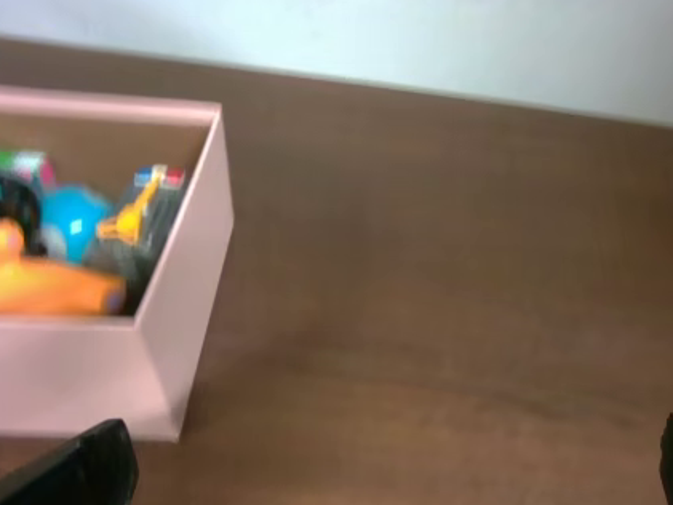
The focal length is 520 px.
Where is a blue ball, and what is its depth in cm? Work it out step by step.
Location: (77, 206)
Opposite edges: (48, 253), (87, 191)
Span in pixels = √((87 - 48)² + (253 - 191)²) = 73 px
Actual span ≈ 4.7 cm
Depth = focal length · actual span / span in pixels = 520 · 4.7 / 73 = 33.5 cm
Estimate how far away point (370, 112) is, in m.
0.575
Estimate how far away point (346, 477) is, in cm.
28.7
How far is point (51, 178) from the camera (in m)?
0.368
